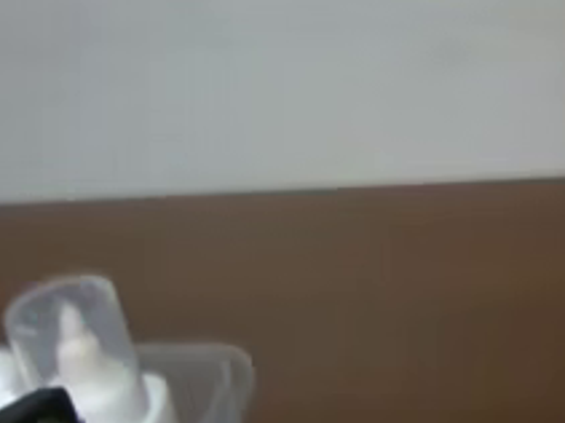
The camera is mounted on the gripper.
[request] camera to pixel column 534, row 22 distance pls
(Unit: centimetres) Just the number.
[reply] 57.4
[request] depth check: pixel column 87, row 384 vs pixel column 360, row 344, which is farther
[reply] pixel column 360, row 344
[request] Tell me which of pixel column 223, row 317 and pixel column 298, row 38 sits nearer to the lens.
[reply] pixel column 223, row 317
[request] How far away from the viewer does pixel column 137, row 180 sit in centimetres? Just the number.
[reply] 71.3
[request] i need the depth for pixel column 151, row 309
(Unit: centimetres) Just the number.
[reply] 56.3
[request] I'm wondering how far pixel column 223, row 317 is from pixel column 87, row 384. (Unit: centimetres) Just the number.
[reply] 25.4
[request] How distant is pixel column 360, row 344 from pixel column 534, row 22 in centimetres? Just the number.
[reply] 25.4
